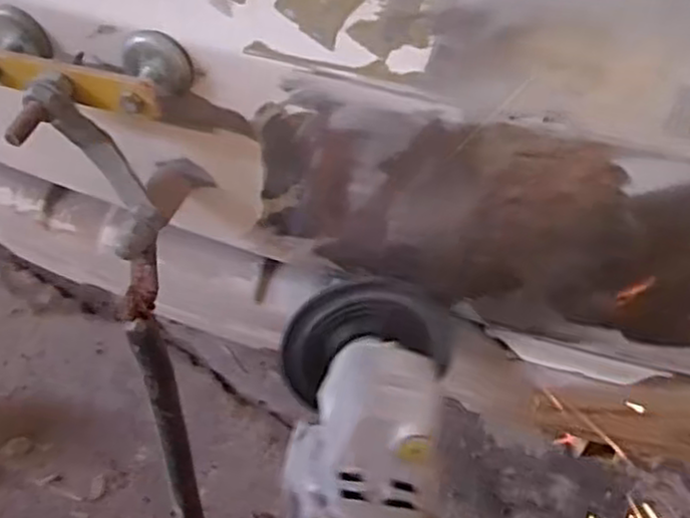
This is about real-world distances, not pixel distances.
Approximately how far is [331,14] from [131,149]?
0.437 ft

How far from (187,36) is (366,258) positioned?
0.486 ft

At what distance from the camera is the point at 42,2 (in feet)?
1.05

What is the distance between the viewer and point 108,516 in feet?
2.80

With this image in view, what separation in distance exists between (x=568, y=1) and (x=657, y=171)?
7.8 centimetres

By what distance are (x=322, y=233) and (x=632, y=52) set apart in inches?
6.29

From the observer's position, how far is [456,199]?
34.3cm

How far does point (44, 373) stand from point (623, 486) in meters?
0.79

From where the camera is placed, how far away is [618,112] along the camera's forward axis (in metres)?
0.30

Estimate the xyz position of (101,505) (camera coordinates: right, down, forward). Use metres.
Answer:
(-0.303, 0.304, 0.857)

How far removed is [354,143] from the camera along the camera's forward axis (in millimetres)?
332

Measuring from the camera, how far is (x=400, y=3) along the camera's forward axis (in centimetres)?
29.8

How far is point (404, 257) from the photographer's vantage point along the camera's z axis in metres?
0.39

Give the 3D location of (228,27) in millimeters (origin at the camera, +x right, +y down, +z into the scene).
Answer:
(-52, -99, 309)

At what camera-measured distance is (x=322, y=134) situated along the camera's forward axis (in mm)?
330

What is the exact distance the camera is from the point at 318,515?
34.7 centimetres

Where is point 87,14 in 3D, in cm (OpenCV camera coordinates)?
(-11.8, -11.1, 31.7)
